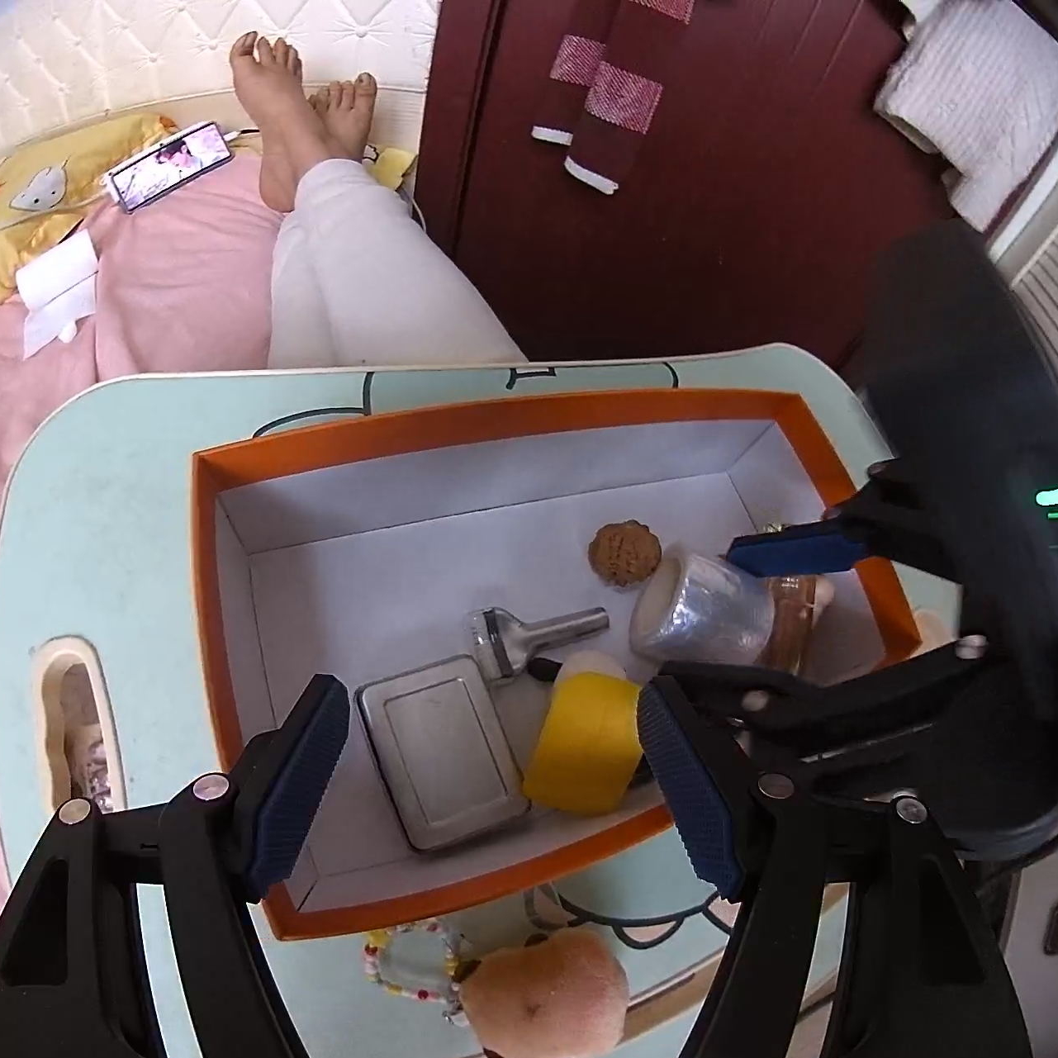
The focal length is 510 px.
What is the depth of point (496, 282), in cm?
70.6
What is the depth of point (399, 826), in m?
0.150
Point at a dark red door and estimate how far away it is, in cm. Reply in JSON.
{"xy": [659, 166], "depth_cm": 48.2}
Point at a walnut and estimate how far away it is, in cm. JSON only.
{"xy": [625, 551], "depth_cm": 18.9}
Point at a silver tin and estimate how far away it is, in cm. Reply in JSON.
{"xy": [440, 759], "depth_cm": 14.2}
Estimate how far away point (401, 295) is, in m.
0.298
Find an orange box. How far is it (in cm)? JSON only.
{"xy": [230, 578], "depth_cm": 13.9}
